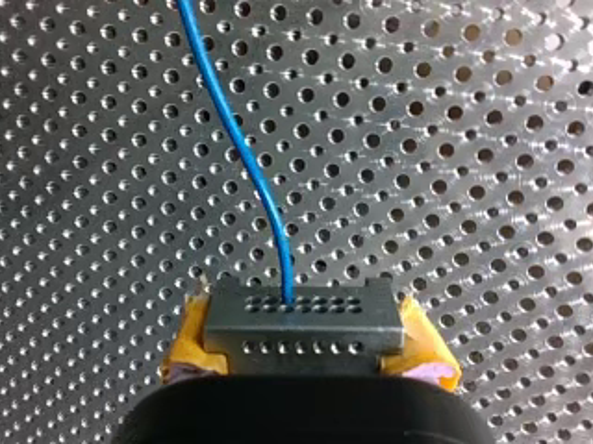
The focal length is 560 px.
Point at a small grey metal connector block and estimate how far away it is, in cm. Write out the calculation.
Pixel: (327, 335)
Edge pixels: (206, 326), (403, 328)
Size in pixels = √((403 − 206)² + (328 − 326)²) = 197 px
Actual size ≈ 4.1 cm
Distance from the camera = focal length × actual size / size in pixels = 560 × 4.1 / 197 = 11.7 cm
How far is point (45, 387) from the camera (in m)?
0.42
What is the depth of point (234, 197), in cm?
33.8
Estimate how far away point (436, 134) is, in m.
0.30
